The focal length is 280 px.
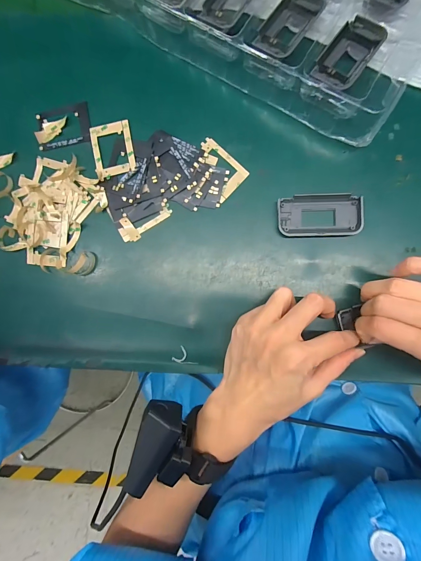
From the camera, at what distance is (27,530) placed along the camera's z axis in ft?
3.457

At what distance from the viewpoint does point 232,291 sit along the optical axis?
0.270m

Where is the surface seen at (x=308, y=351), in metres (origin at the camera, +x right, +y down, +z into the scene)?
(0.071, 0.051, 0.205)

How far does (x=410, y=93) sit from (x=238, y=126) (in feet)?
0.531

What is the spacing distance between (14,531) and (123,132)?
146.9cm

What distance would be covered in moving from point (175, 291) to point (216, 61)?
8.81 inches

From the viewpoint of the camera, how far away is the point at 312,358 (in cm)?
20.6

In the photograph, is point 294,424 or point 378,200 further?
point 294,424

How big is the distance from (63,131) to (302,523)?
40.0 cm

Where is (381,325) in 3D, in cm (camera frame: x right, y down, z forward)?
(13.0, 3.4, 21.5)

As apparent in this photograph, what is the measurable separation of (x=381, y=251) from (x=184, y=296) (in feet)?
0.626

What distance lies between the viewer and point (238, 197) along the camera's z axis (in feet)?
0.897

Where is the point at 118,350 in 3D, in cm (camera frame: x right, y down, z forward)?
(-8.9, 6.8, 27.4)

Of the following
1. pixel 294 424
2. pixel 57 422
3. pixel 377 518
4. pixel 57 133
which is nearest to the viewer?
pixel 377 518

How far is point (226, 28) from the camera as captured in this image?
0.259 m

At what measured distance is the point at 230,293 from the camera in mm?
270

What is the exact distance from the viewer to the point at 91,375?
101.6 cm

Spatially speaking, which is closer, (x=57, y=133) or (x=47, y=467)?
(x=57, y=133)

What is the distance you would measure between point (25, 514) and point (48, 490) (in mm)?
114

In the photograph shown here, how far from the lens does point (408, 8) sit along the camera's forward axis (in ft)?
0.856

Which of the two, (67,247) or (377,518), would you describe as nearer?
(377,518)

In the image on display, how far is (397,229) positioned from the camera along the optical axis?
0.266 metres

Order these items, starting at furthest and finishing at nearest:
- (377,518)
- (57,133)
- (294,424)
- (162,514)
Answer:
(294,424) → (57,133) → (162,514) → (377,518)
